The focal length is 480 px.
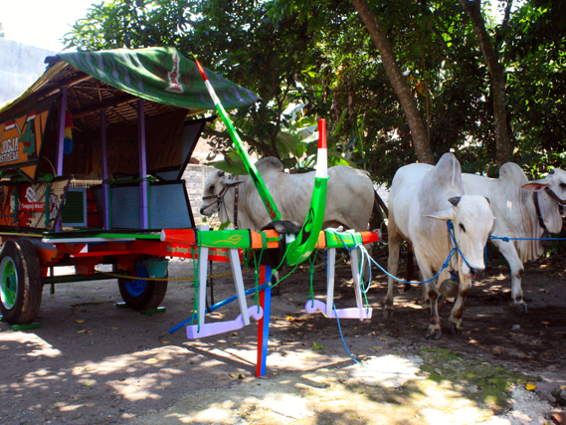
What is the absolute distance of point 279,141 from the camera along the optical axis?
9.00 meters

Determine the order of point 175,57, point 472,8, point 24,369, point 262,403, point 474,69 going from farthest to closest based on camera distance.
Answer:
point 474,69 → point 472,8 → point 175,57 → point 24,369 → point 262,403

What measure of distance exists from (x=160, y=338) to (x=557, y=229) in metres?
4.55

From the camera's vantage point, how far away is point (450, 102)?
28.7 ft

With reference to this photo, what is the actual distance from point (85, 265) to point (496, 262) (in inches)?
217

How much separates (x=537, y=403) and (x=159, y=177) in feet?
14.5

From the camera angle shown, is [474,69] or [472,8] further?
[474,69]

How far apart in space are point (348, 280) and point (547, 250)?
2994 mm

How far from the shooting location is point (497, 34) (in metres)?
7.52

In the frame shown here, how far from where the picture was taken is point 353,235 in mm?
3724

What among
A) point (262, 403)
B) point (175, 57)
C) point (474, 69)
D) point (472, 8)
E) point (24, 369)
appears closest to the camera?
point (262, 403)

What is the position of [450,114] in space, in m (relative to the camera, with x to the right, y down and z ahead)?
(3.01, -1.76, 8.74)

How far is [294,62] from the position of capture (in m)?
8.06

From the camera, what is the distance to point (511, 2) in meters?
7.24

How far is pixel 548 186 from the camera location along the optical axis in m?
5.65

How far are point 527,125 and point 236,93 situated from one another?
18.0 ft

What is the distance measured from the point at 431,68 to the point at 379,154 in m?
1.82

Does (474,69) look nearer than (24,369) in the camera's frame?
No

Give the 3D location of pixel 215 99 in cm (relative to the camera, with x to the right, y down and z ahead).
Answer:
(-50, -84, 357)

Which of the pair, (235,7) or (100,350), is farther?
(235,7)

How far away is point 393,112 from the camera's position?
9.39 metres

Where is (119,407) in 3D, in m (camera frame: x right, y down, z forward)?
(-0.99, 1.18, 2.92)

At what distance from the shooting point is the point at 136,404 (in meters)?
2.97
